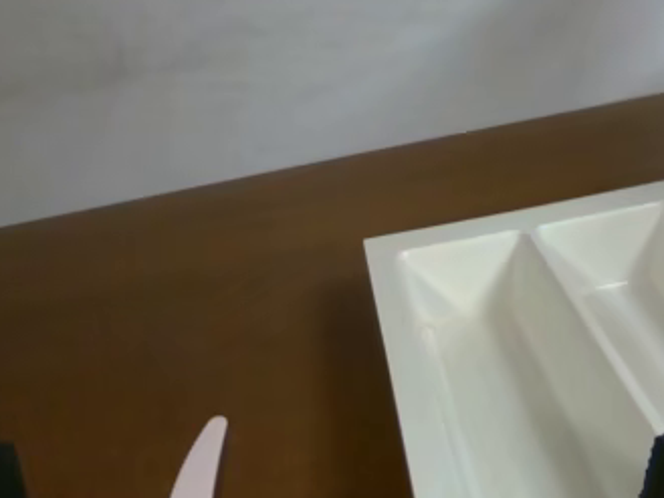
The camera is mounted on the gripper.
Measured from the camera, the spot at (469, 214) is 48.8 cm away.
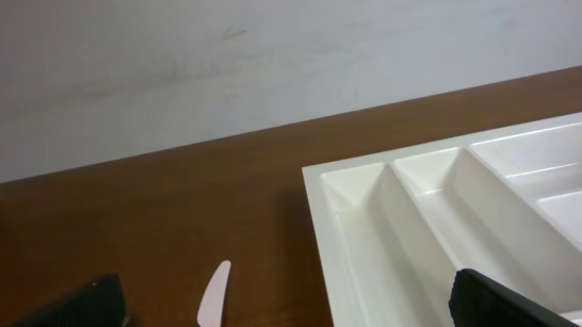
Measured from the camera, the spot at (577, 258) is 23.2 cm away.
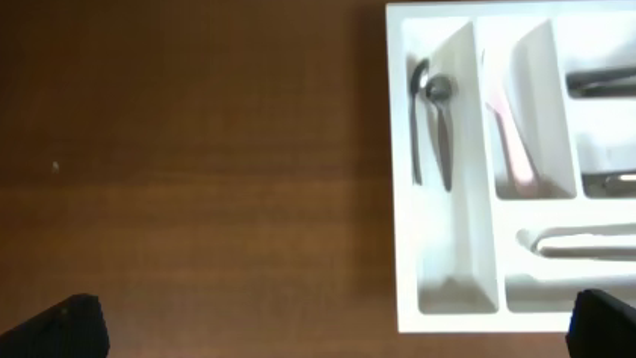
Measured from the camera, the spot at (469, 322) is 43.5 cm away.
